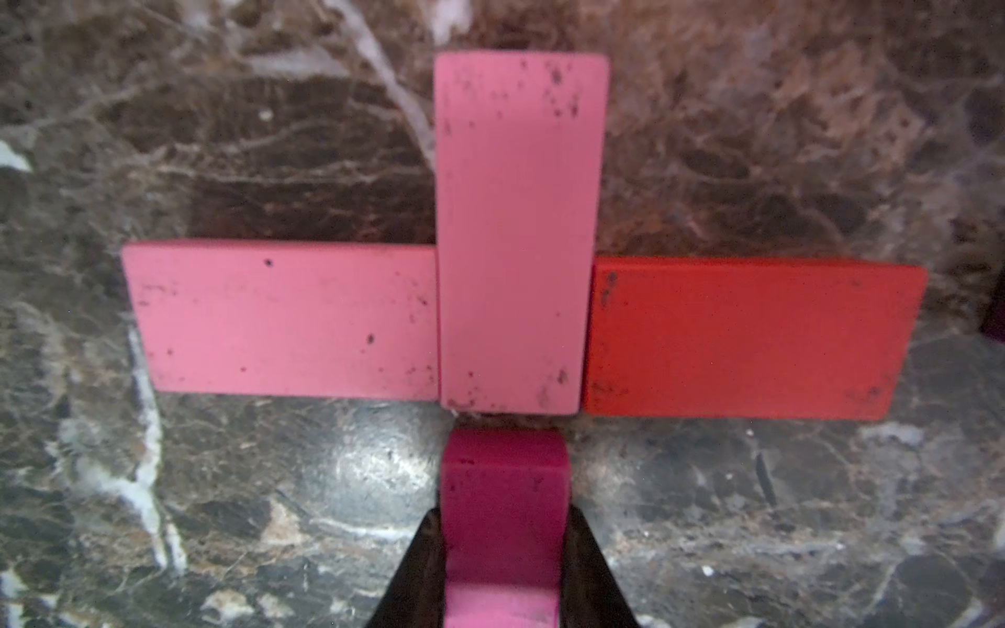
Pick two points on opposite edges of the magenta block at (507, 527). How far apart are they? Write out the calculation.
Actual size ≈ 2.9 cm
Opposite edges: (440, 527), (566, 527)
Size in the image = 566 - 440 = 126 px
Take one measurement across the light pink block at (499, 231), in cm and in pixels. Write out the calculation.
Actual size ≈ 2.8 cm
Opposite edges: (436, 230), (594, 234)
Size in the image = sqrt((594 - 436)^2 + (234 - 230)^2) = 158 px
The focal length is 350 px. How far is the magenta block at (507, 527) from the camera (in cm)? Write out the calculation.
Depth = focal length * actual size / size in the image = 350 * 2.9 / 126 = 8.1 cm
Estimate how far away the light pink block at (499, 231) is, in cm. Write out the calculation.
Depth = focal length * actual size / size in the image = 350 * 2.8 / 158 = 6.2 cm
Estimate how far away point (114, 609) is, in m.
0.110
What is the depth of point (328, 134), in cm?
7.4
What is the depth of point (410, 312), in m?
0.068
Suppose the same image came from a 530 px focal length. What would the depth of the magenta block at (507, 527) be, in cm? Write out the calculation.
Depth = focal length * actual size / size in the image = 530 * 2.9 / 126 = 12.2 cm
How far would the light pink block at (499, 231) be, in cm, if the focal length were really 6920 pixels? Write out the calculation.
Depth = focal length * actual size / size in the image = 6920 * 2.8 / 158 = 122.6 cm
